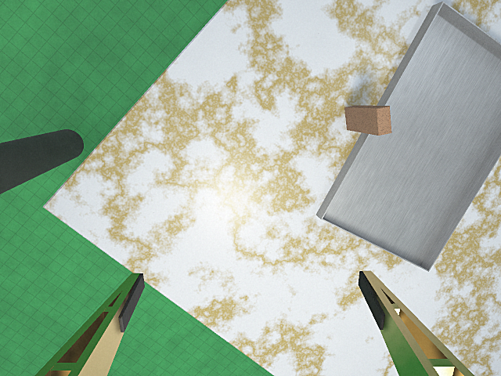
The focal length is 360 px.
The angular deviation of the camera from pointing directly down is 16 deg.
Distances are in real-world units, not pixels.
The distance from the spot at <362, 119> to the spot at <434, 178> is 18.9 cm.
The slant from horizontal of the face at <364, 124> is 90 deg.
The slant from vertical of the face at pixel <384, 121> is 90 deg.
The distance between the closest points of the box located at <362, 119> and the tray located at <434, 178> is 0.9 cm.
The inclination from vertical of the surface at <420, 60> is 90 deg.
